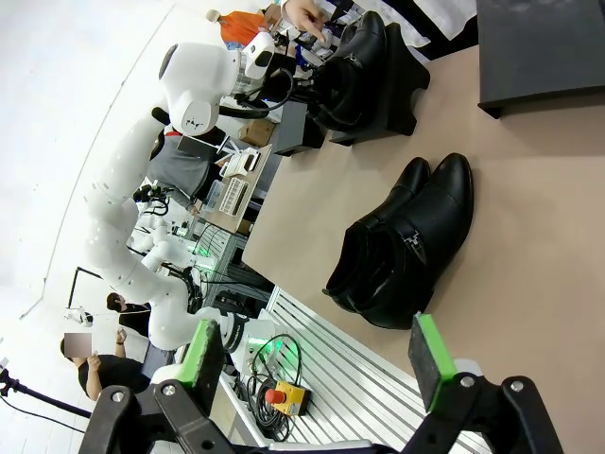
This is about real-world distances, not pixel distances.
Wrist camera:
### From the spot at pixel (x=518, y=114), how far is the spot at pixel (x=573, y=370)? Tell me briefly.
0.36 m or so.

### How far does the spot at pixel (x=39, y=306) lie from the point of view of this shot? Tell me briefly.
3.71 m from the camera.

### Is distance camera to the spot at pixel (x=238, y=338) smaller than 0.6 m?
no

### Of the spot at pixel (x=22, y=242) and the spot at pixel (x=573, y=370), which lies nearer to the camera? Tell me briefly.
Closer: the spot at pixel (x=573, y=370)

